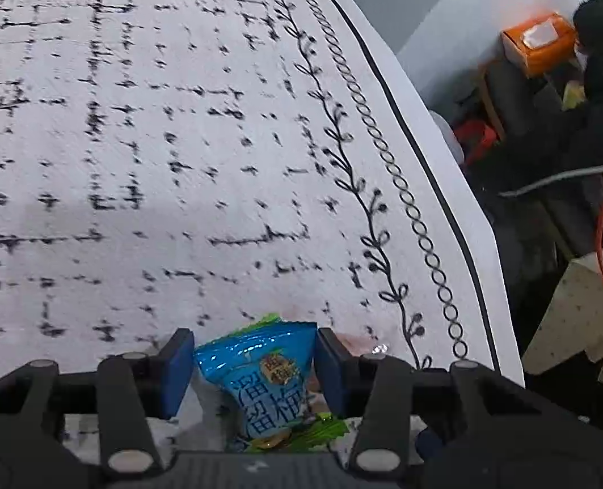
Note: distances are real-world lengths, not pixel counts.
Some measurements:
[request] Let me check the distance from point column 472, row 313 to point column 123, row 29.
[reply] Approximately 10.9 inches.
[request] What is the depth value of point column 291, row 298?
[reply] Approximately 7.6 inches.
[request] Straight-line distance, point column 86, row 178 to point column 291, row 298?
[reply] Approximately 4.3 inches.
[request] depth of point column 596, row 80 relative to point column 123, row 29, how much more
[reply] Approximately 10.0 inches.
[request] Any idea how far point column 117, row 374 is from point column 101, row 21?
[reply] Approximately 9.3 inches.
[request] Camera distance of point column 117, row 374?
[reply] Approximately 3.3 inches.
[request] Guess how far point column 86, row 178 is from the lens.
[reply] Approximately 6.8 inches.
